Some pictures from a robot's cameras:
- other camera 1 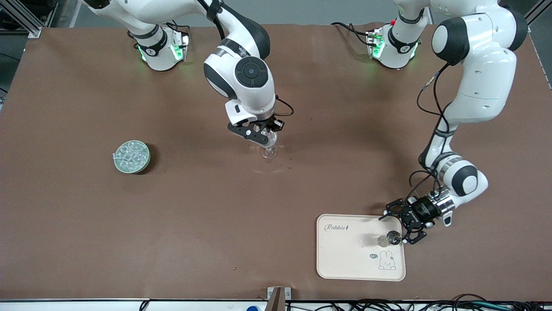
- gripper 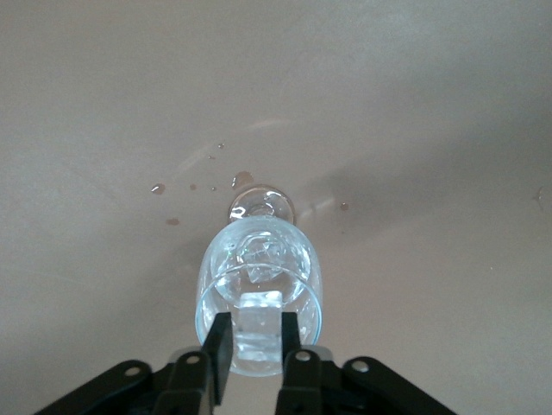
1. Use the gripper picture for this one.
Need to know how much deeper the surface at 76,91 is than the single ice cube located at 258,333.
around 15.9 centimetres
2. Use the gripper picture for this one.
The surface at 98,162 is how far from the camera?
around 33.9 centimetres
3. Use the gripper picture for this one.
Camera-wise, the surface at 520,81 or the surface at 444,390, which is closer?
the surface at 520,81
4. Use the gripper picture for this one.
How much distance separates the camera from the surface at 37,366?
around 39.2 centimetres
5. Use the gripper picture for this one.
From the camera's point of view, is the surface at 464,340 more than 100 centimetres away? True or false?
false
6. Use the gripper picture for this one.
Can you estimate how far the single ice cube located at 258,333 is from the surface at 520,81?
around 35.6 centimetres
